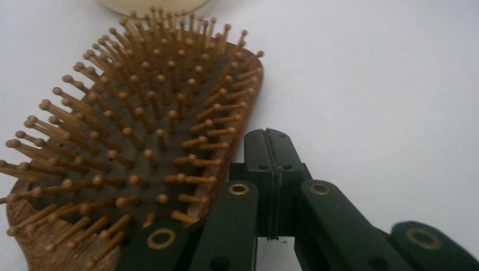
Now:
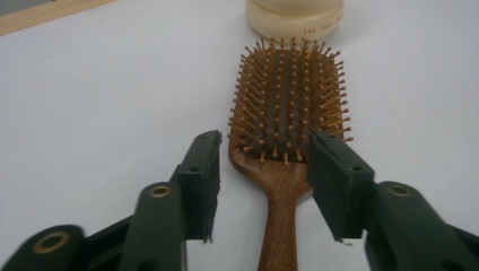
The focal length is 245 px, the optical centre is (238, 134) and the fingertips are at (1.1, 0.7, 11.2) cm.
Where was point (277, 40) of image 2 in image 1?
[139, 14]
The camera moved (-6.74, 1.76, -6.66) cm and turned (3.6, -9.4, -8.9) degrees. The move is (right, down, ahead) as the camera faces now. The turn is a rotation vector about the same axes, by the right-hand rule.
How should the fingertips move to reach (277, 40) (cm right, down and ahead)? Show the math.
In image 1: (139, 14)
Lens distortion: small
With the camera's turn undone = (139, 14) rotated by (-3.6, 9.4, 8.9) degrees = (202, 27)
Parallax in x = 202 - 277 = -75 px
Pixels from centre = 202 - 238 = -36 px
Depth = (focal length × move right - pixels from centre × move ahead) / parallax = (245 × (-6.74) - (-36) × (-6.66)) / (-75) = (-1651.3 - 239.76) / (-75) = -1891.06 / (-75) = 25.2 cm
Right of the camera = (x - centre x) × depth / focal length = (277 - 238) × 25.2 / 245 = 4.0 cm
Down from the camera = (y - centre y) × depth / focal length = (40 - 134) × 25.2 / 245 = -9.7 cm
Offset = (right, down, depth) - fingertips = (4.0, -9.7, 25.2) - (1.1, 0.7, 11.2) = (2.9, -10.4, 14.0) cm
Between the fingers? no
